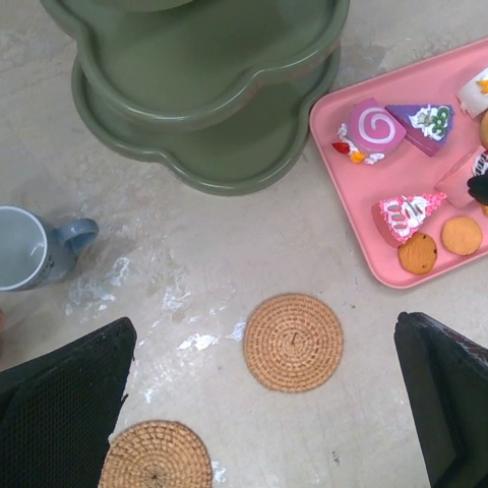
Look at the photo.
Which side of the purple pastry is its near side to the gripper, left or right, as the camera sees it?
left
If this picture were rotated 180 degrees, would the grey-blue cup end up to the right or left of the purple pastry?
right
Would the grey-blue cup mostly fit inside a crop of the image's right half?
no
